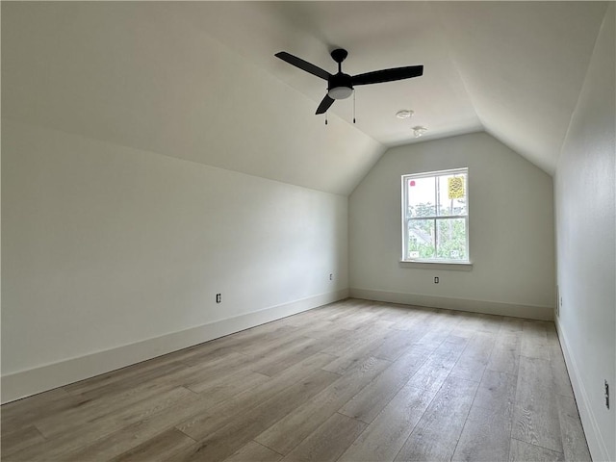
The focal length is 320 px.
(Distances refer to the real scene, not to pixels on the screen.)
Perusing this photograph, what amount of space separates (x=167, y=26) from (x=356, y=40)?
1.45 meters

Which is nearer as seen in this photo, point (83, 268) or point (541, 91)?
point (541, 91)

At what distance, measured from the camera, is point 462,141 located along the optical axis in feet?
17.2

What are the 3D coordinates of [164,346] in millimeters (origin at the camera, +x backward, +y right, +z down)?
(-3375, -1515, 1221)

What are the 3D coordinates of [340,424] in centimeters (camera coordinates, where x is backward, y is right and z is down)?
(-207, 21, 125)

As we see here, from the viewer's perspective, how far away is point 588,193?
187 cm

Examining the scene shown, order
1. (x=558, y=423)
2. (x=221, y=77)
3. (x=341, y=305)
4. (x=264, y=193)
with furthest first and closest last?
(x=341, y=305) > (x=264, y=193) > (x=221, y=77) > (x=558, y=423)

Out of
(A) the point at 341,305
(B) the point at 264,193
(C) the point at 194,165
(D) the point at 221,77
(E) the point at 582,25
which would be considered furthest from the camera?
(A) the point at 341,305

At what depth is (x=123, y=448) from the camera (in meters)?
1.86

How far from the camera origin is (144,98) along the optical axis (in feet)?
9.27

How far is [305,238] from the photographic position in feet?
17.7

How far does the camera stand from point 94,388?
2.62 metres

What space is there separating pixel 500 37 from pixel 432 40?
85 centimetres

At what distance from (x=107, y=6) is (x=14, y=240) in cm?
183

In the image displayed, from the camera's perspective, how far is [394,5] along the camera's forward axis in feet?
7.15

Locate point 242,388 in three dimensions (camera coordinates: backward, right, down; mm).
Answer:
(-2594, -533, 1273)

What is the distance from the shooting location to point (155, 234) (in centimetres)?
335

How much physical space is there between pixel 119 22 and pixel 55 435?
9.02 feet

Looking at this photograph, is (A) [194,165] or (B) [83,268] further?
(A) [194,165]

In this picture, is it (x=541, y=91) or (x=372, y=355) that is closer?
(x=541, y=91)

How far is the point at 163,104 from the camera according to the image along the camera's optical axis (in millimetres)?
2957

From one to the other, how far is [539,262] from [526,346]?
1.69 m

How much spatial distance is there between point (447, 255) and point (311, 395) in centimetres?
389
